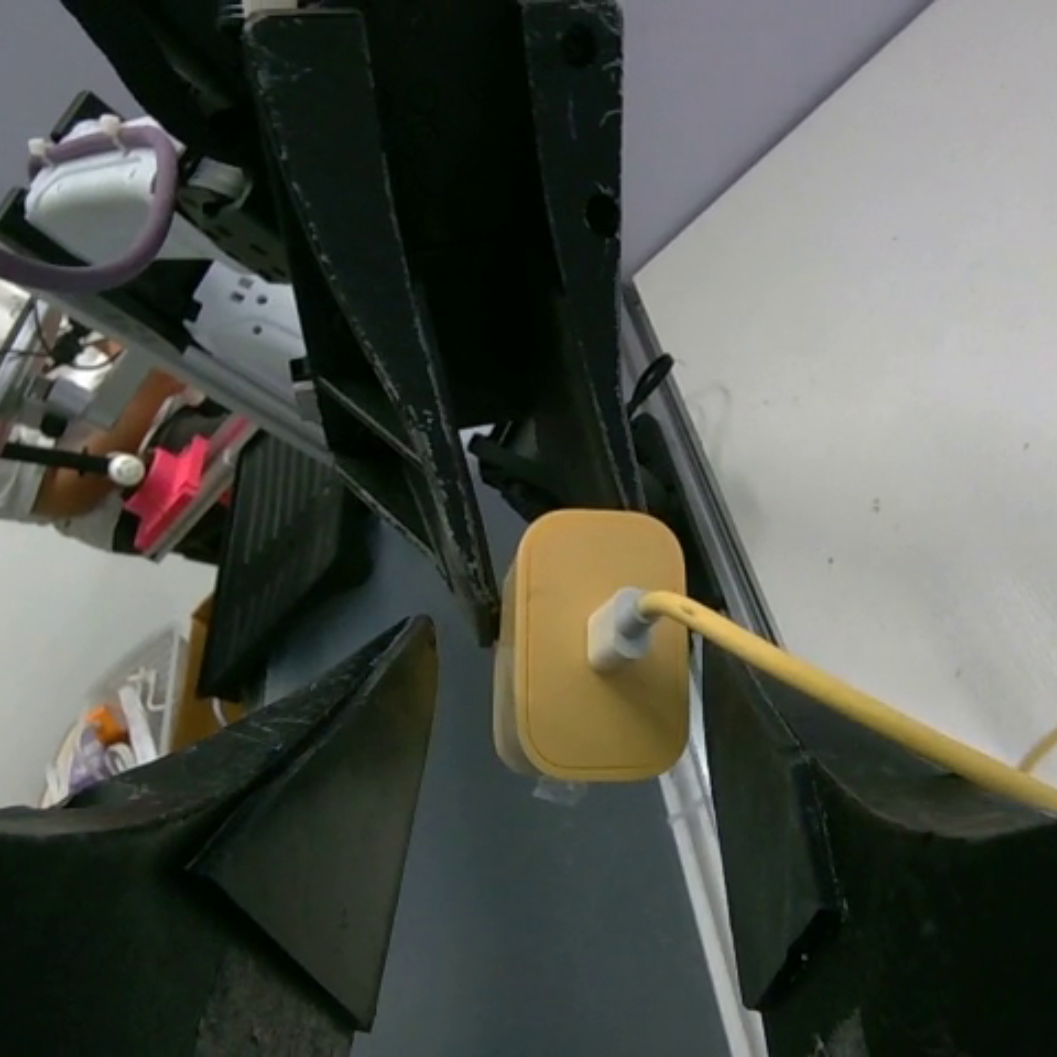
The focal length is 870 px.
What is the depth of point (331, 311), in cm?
19.4
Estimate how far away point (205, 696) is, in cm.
97.6
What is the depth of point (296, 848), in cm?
8.2
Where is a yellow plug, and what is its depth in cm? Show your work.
Pixel: (571, 721)
Edge pixels: (591, 511), (591, 780)
Apparent size = 780 − 511 = 269 px
Physical size ≈ 4.3 cm
Depth = focal length × physical size ÷ apparent size = 870 × 4.3 ÷ 269 = 13.9 cm
